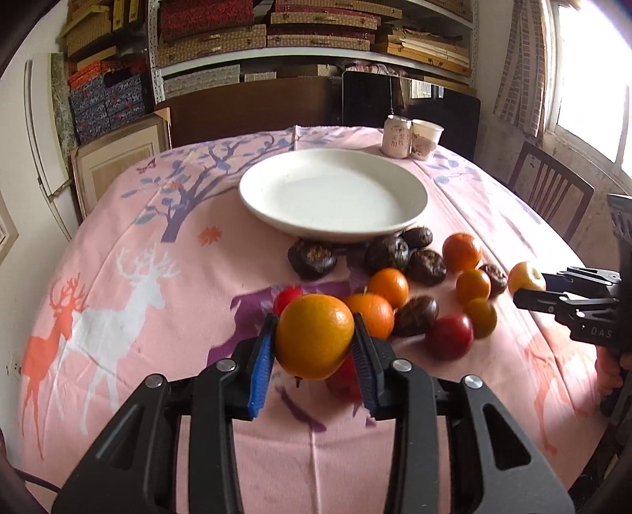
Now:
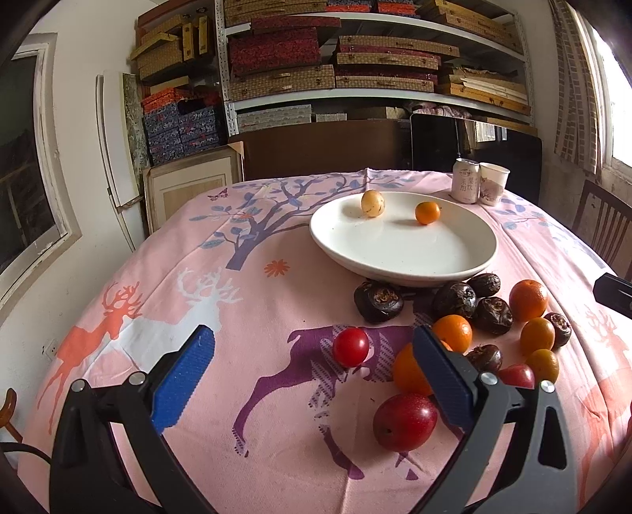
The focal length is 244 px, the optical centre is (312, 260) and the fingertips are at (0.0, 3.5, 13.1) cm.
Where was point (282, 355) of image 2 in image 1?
[226, 322]
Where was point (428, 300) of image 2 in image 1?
[361, 254]
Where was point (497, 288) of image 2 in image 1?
[430, 240]
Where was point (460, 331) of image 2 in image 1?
[396, 284]
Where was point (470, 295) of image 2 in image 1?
[402, 248]
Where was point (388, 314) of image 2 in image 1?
[323, 271]
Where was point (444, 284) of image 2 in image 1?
[376, 238]
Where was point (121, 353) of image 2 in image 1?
[78, 351]
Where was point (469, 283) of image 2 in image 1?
[401, 236]
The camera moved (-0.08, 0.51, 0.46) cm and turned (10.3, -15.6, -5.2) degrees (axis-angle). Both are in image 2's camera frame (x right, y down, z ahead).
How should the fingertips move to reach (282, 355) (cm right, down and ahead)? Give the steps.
Same point in image 1: (226, 322)
Lens distortion: small
With the camera's turn undone = (226, 322) rotated by (-10.3, 15.6, 5.2) degrees = (286, 361)
Parallax in y = 361 - 355 = 6 px, too small to triangulate
Depth by eye ≈ 19.3 cm
Right of the camera ≈ -2.6 cm
Down from the camera ≈ 8.0 cm
Offset = (right, down, depth) - fingertips = (-2.6, 8.0, 19.3) - (0.0, 3.5, 13.1) = (-2.6, 4.5, 6.2) cm
Would the fingertips close on that exact spot? no
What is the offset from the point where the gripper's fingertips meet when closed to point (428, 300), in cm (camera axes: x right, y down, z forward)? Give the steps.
Same point in image 1: (361, 254)
Lens distortion: small
With the camera's turn undone = (361, 254) rotated by (-10.3, 15.6, 5.2) degrees = (436, 308)
Parallax in x = 436 - 428 = 8 px, too small to triangulate
Depth by eye ≈ 22.8 cm
Right of the camera ≈ 11.9 cm
Down from the camera ≈ 4.1 cm
Offset = (right, down, depth) - fingertips = (11.9, 4.1, 22.8) - (0.0, 3.5, 13.1) = (11.9, 0.6, 9.7) cm
Would the fingertips close on that exact spot? no
